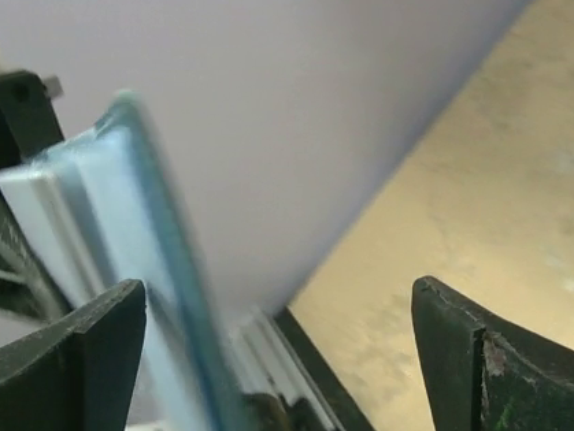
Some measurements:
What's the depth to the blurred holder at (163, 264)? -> It's 13 cm away.
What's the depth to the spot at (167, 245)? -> It's 13 cm away.
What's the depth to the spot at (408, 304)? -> It's 64 cm away.
